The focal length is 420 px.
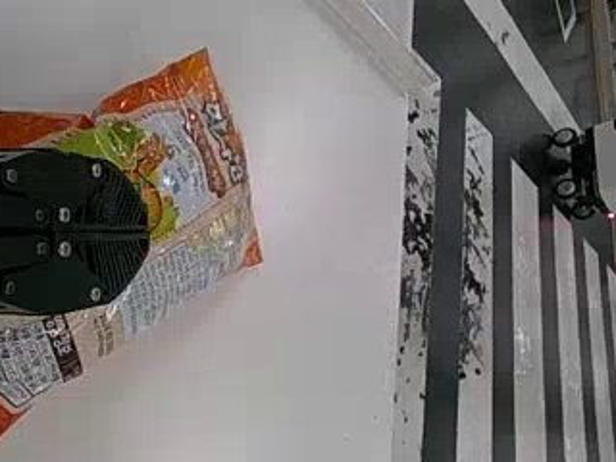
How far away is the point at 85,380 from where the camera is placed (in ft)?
0.845

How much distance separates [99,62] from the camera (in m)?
0.291

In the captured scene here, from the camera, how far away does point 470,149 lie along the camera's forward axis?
2.675 m

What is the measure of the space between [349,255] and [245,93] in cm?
20.1

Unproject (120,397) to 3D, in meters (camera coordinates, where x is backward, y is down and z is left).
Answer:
(-0.272, 0.112, 0.126)

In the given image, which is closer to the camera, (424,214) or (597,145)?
(424,214)

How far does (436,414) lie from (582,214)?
306.6 centimetres

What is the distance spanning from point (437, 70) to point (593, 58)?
203.64 inches

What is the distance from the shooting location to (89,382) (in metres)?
0.259

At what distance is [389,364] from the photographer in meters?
0.488

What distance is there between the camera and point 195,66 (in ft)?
0.899

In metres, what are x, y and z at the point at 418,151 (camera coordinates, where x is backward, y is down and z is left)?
(-2.184, -0.410, -0.561)

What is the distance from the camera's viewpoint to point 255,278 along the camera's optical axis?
1.203 ft

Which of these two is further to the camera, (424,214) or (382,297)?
(424,214)

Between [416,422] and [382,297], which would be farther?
[416,422]

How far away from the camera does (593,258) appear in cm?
460.6

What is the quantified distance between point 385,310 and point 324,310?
0.341 feet
